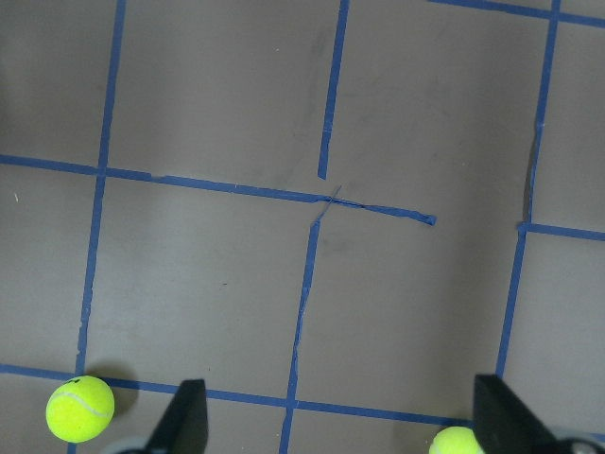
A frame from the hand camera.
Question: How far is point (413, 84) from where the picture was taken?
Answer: 0.492 m

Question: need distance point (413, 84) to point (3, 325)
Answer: 0.540 m

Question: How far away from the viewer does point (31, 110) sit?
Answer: 0.484 m

